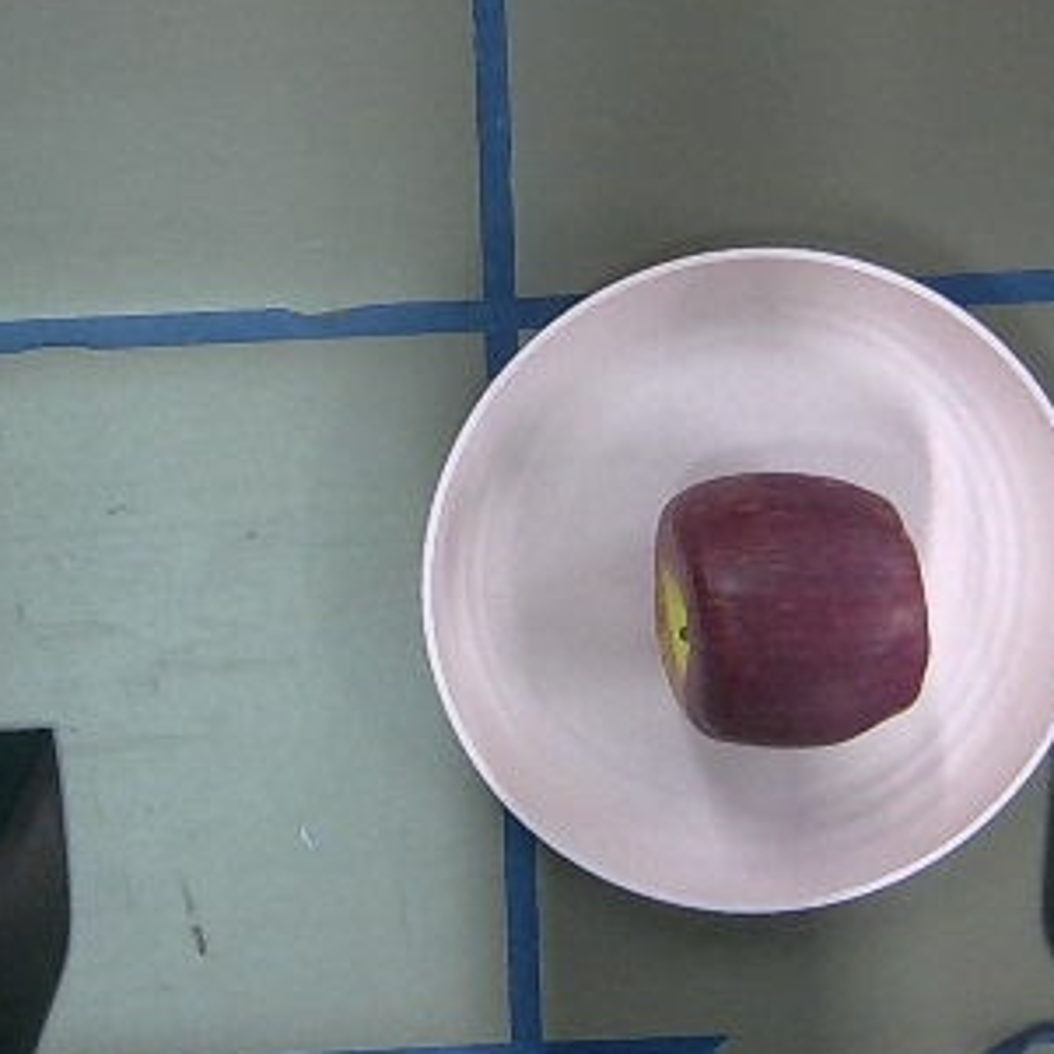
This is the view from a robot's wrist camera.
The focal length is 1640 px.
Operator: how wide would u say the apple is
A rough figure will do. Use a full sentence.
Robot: Measured across, the apple comes to 0.07 m.
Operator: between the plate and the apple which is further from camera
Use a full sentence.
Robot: When the plate and the apple are compared by camera distance, the farther is the plate.
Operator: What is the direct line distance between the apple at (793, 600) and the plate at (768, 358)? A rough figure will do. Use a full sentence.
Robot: The Euclidean distance from the apple at (793, 600) to the plate at (768, 358) measures 0.09 m.
